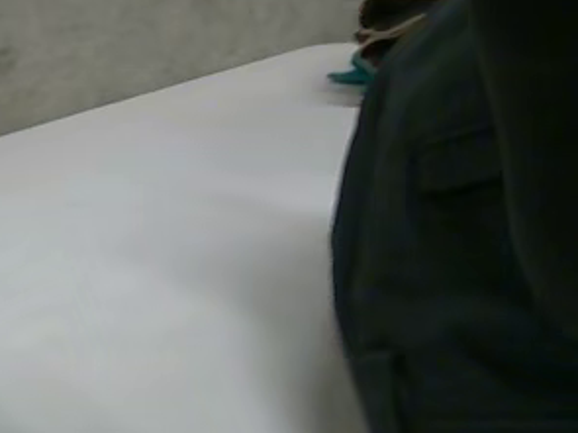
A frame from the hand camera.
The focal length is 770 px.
1. depth of point (171, 337)
Report lengths in centimeters.
Around 32.5 cm.
2. depth of point (95, 85)
Report lengths in centimeters.
Around 78.2 cm.
3. depth of point (283, 426)
Report lengths in centimeters.
Around 26.3 cm.
4. depth of point (294, 142)
Report lengths in centimeters.
Around 58.6 cm.
5. depth of point (0, 112)
Report lengths in centimeters.
Around 71.5 cm.
6. depth of point (22, 384)
Report lengths in centimeters.
Around 29.9 cm.
